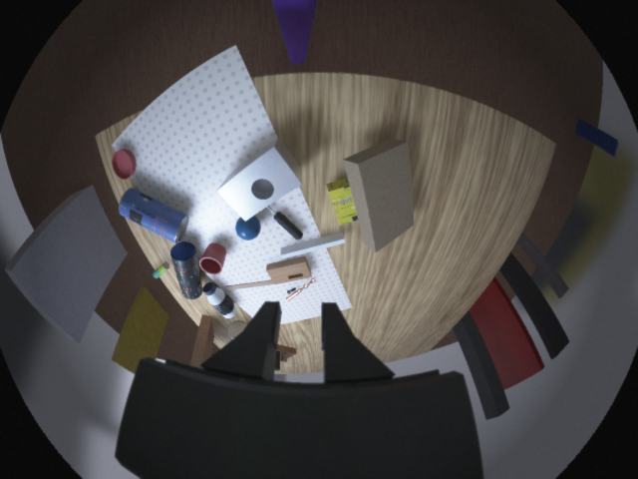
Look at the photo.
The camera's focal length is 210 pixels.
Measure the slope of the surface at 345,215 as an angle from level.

0°

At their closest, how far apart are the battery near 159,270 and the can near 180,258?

3.7 cm

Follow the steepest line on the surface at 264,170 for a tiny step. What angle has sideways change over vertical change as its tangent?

90°

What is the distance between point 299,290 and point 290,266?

9.3 cm

